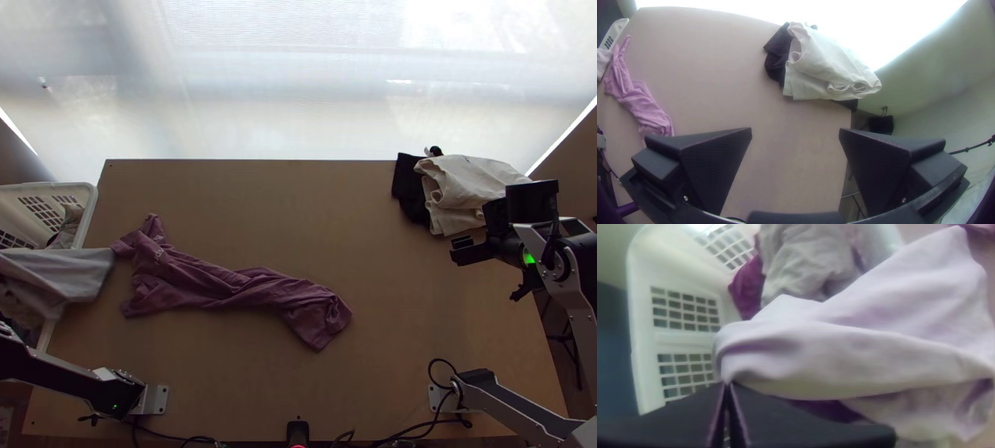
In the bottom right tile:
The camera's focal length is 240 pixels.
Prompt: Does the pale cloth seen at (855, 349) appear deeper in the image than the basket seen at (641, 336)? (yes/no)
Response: no

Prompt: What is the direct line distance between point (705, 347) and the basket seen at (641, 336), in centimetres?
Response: 16.2 cm

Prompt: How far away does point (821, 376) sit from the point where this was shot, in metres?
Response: 0.121 m

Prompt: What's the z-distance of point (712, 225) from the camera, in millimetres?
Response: 392 mm

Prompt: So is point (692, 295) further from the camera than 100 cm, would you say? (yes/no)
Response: no

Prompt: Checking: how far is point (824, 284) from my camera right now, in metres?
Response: 0.337 m

